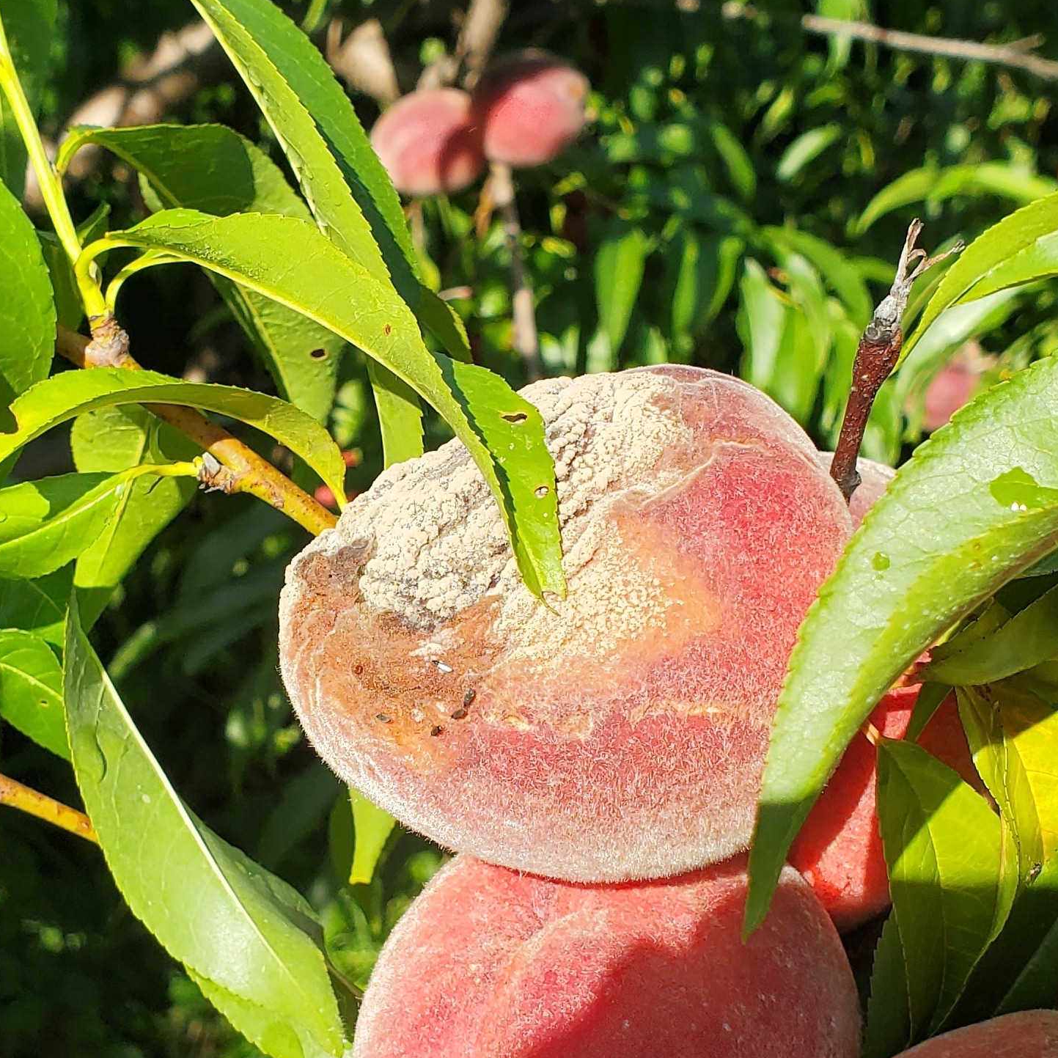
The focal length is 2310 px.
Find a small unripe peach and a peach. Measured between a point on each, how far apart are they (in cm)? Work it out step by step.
Small unripe peach: at (601, 1043), depth ≈ 27.5 cm
Peach: at (586, 666), depth ≈ 26.5 cm
Offset across the image ≈ 4.5 cm
Depth offset = 27.5 − 26.5 = 1.0 cm
Total distance = √(offset across the image² + depth offset²) = √(4.5² + 1.0²) = 4.6 cm
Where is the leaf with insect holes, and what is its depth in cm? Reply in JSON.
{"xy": [381, 340], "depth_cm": 25.6}
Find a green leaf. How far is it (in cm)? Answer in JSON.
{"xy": [201, 883], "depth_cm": 30.5}
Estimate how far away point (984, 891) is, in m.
0.280
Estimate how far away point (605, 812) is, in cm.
26.9
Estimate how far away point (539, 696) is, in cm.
26.6
